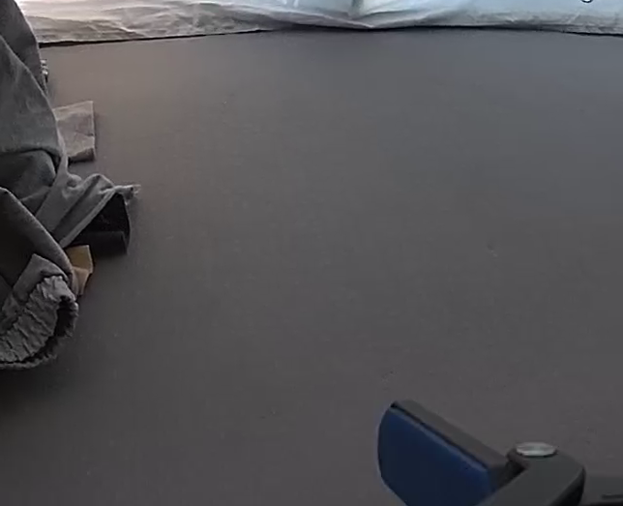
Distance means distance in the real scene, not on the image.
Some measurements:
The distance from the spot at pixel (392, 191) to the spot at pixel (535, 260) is 0.147 m.
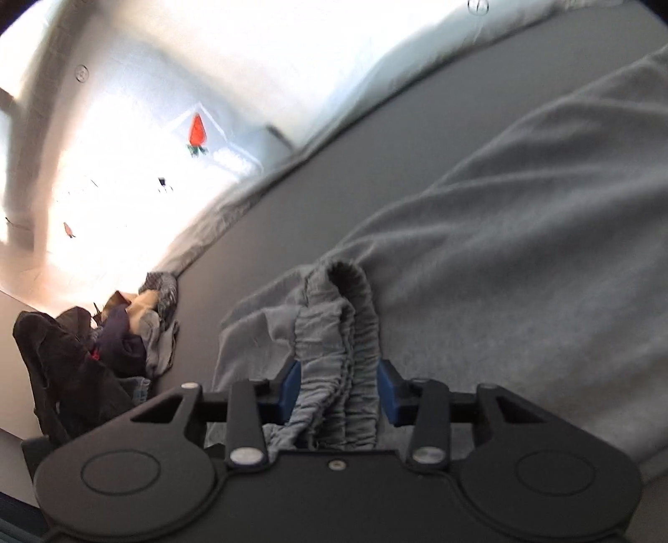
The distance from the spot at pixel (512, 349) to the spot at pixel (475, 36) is 0.406 m.
